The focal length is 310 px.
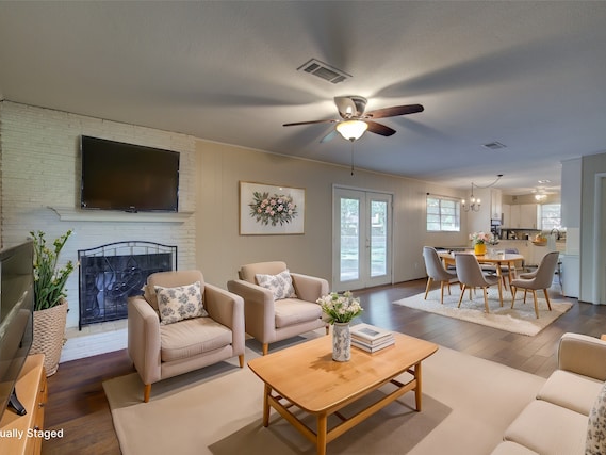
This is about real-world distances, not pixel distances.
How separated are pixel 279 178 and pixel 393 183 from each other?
3.07m

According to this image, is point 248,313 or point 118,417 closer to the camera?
point 118,417

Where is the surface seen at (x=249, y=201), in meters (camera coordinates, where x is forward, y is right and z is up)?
(4.55, -0.79, 0.38)

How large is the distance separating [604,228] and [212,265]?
6.12 m

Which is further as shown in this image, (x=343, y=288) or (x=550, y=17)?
(x=343, y=288)

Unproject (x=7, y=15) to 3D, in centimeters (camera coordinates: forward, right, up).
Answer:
(172, -164, 118)

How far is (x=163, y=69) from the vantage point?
2.27 meters

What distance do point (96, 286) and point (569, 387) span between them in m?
4.14

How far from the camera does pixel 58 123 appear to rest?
3.14 meters

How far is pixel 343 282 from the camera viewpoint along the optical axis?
19.3 ft

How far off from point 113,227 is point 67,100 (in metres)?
1.32

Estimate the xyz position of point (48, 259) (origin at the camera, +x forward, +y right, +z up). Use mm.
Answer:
(3013, -2483, -312)

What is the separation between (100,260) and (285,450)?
282 centimetres

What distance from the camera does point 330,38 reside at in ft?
6.14

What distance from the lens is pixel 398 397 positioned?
2290mm

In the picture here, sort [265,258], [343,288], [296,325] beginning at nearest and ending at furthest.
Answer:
[296,325]
[265,258]
[343,288]

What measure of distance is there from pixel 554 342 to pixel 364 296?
9.12 ft

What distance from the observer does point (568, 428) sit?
1376mm

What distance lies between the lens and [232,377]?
265 centimetres

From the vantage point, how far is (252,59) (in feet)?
6.91

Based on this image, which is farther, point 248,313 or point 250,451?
point 248,313

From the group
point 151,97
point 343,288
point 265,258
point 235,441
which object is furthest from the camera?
point 343,288

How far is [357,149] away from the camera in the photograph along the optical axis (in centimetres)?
460
